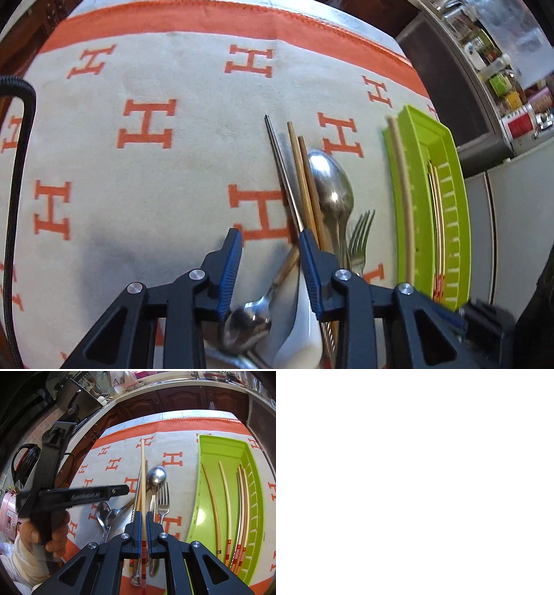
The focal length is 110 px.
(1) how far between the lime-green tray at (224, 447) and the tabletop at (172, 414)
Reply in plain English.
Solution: My estimate is 11.6 inches.
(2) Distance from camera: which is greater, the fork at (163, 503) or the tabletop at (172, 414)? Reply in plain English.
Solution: It would be the tabletop.
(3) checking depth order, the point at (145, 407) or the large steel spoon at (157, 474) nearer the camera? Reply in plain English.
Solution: The nearer one is the large steel spoon at (157, 474).
